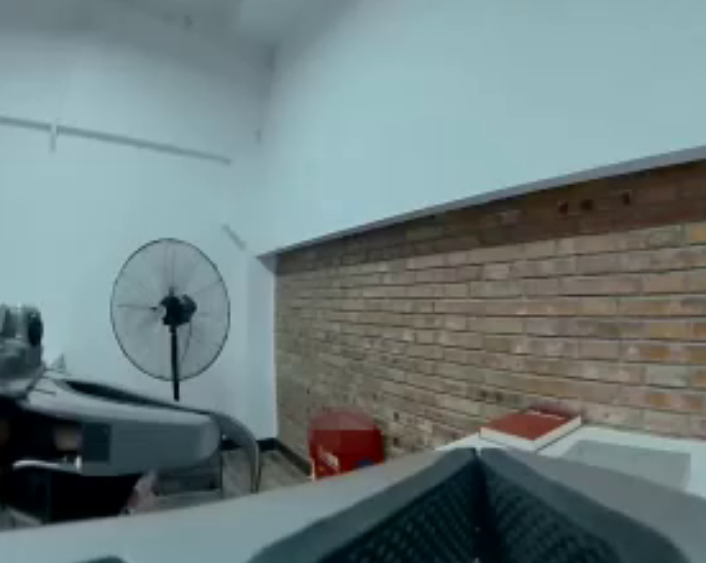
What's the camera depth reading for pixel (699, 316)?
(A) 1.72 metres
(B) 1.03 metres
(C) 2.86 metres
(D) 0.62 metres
(D)
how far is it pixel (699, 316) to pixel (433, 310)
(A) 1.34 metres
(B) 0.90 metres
(B)
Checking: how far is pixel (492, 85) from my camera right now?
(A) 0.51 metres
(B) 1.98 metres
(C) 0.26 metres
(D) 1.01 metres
(D)
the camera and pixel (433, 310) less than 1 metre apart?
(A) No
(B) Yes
(A)
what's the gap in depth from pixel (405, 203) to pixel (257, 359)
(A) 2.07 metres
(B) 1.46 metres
(B)
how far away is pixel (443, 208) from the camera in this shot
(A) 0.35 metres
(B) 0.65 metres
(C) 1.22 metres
(C)
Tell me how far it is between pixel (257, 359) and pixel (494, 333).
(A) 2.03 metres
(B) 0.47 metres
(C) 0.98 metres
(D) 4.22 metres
(A)
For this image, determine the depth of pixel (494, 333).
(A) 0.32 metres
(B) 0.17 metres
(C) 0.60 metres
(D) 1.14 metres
(D)
